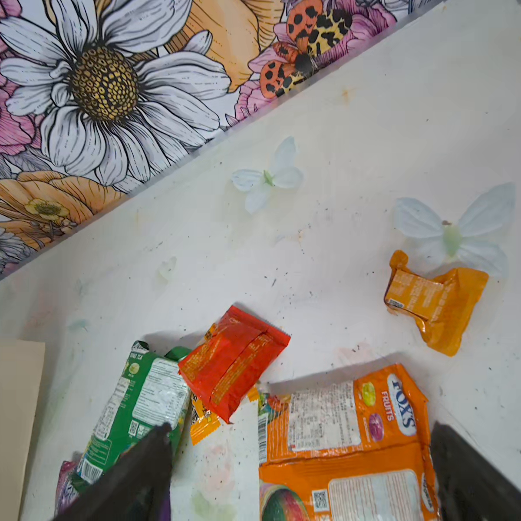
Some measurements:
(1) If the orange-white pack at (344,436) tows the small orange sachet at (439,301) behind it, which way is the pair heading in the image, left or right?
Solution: Left.
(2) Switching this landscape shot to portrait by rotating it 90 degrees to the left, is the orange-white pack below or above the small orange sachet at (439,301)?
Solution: Below.
